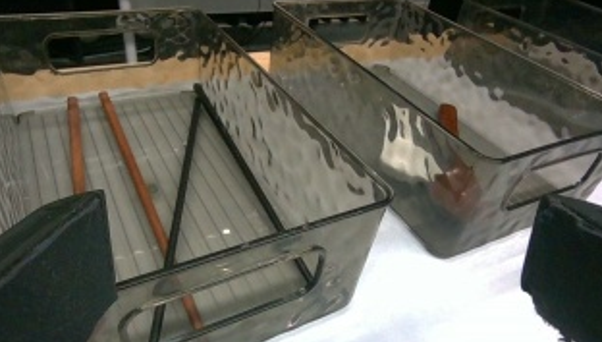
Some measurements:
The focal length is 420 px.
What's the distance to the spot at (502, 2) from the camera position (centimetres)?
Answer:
52.9 centimetres
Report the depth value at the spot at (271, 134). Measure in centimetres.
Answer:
27.5 centimetres
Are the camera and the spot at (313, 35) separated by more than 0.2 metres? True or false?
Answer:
true
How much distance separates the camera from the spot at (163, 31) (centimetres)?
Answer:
34.4 centimetres
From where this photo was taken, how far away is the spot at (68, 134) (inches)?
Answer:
12.2 inches
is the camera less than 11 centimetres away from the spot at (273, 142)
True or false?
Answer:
false
